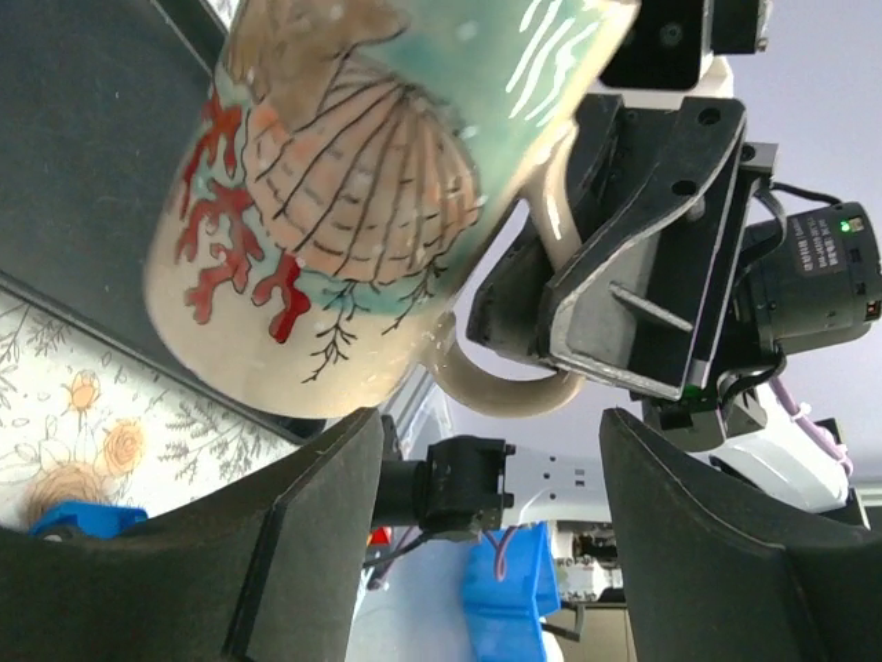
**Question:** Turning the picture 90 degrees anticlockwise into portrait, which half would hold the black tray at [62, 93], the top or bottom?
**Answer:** bottom

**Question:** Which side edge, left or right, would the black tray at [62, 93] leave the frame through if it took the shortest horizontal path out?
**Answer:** left

